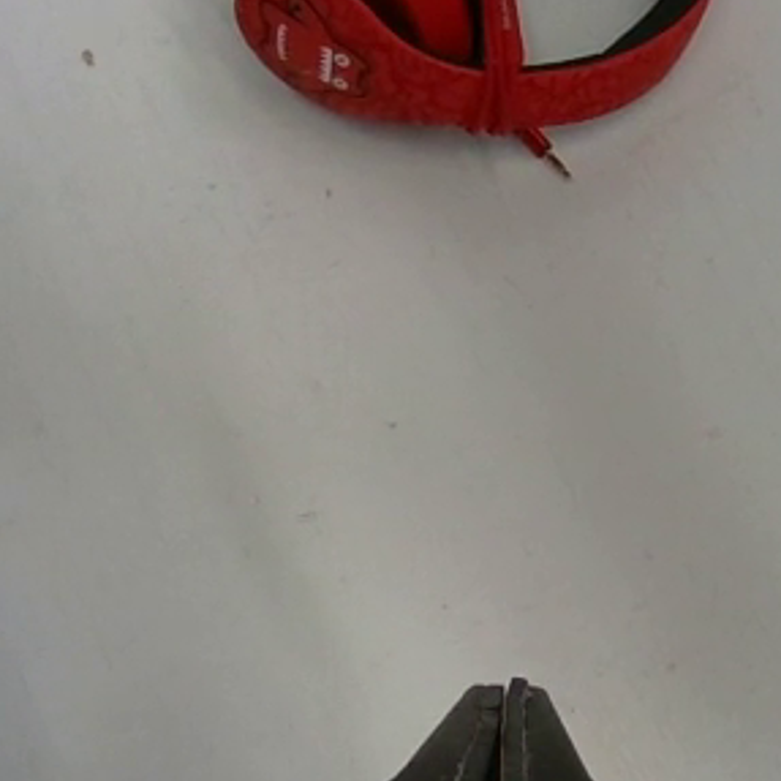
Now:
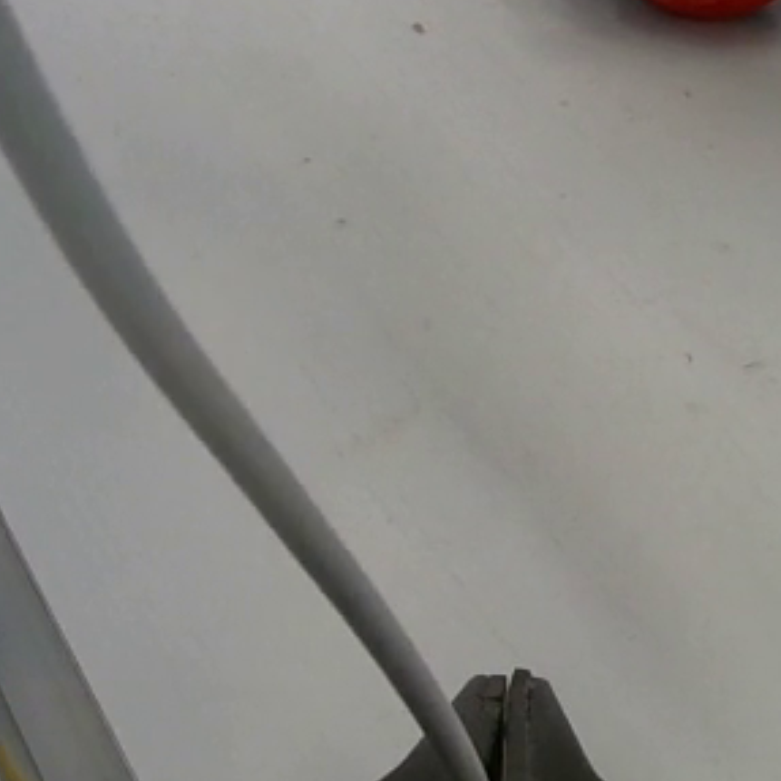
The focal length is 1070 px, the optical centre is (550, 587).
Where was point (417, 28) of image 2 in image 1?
[87, 57]
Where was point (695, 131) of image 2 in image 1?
[324, 243]
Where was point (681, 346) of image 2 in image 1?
[254, 487]
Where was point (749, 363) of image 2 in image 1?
[306, 512]
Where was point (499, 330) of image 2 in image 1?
[102, 446]
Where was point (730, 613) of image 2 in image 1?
[233, 744]
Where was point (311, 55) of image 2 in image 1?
out of view
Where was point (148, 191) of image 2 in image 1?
out of view
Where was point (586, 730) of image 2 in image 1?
out of view
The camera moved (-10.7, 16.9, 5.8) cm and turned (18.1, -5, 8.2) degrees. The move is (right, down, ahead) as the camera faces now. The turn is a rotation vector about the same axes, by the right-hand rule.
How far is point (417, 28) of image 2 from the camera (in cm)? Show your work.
Same point in image 1: (87, 57)
Lens distortion: small
Corrected for the turn = (87, 57) rotated by (-18.1, 5, -8.2) degrees = (189, 496)
Disparity in y = 496 - 28 = 468 px
Pixels from centre = 496 - 587 = -91 px
Depth = (focal length * move down - pixels from centre * move ahead) / disparity = (1070 * 16.9 - (-91) * 5.8) / 468 = (18083 - (-527.8)) / 468 = 18610.8 / 468 = 39.8 cm
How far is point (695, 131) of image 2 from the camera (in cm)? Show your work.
Same point in image 1: (324, 243)
Lens distortion: small
Corrected for the turn = (324, 243) rotated by (-18.1, 5, -8.2) degrees = (408, 620)
Disparity in y = 620 - 131 = 489 px
Pixels from centre = 620 - 587 = 33 px
Depth = (focal length * move down - pixels from centre * move ahead) / disparity = (1070 * 16.9 - 33 * 5.8) / 489 = (18083 - 191.4) / 489 = 17891.6 / 489 = 36.6 cm
